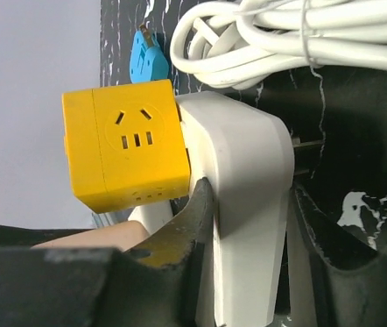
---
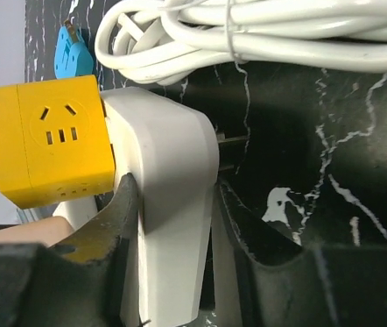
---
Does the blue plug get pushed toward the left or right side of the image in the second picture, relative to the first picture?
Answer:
Left.
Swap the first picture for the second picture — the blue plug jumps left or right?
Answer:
Left.
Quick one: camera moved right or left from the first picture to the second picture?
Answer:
Right.
